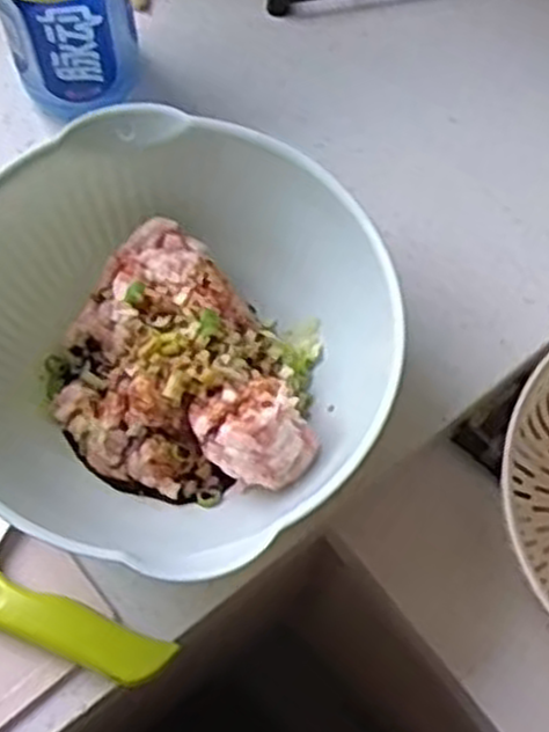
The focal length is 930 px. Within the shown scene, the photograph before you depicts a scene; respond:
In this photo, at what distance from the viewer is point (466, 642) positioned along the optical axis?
0.637 meters

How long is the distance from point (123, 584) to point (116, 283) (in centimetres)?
17.7

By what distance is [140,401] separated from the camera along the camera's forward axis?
527 mm

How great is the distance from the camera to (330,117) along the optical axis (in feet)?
2.179

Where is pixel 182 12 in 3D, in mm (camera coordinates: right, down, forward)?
(-69, -266, 702)

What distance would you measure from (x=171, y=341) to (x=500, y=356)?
0.216m

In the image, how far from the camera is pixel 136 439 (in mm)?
542

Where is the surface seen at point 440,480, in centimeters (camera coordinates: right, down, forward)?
(11.1, 7.7, 62.9)

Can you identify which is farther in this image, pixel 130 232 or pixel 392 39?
pixel 392 39

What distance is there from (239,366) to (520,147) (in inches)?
10.86

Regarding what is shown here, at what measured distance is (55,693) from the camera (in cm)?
51.8

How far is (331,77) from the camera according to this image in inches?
26.78

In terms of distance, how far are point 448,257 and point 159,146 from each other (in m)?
0.207

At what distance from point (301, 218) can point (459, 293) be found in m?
0.138

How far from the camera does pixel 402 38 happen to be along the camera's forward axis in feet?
2.260

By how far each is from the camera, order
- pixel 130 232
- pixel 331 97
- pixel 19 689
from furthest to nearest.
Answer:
pixel 331 97, pixel 130 232, pixel 19 689

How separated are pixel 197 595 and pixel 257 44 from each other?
1.326 feet

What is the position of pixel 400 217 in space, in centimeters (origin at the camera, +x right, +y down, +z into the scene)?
(8.4, -10.0, 63.1)

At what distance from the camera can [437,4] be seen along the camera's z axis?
0.705m

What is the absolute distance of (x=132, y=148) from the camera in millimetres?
546

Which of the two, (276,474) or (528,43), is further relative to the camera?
(528,43)

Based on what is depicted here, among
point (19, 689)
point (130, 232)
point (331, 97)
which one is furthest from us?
point (331, 97)
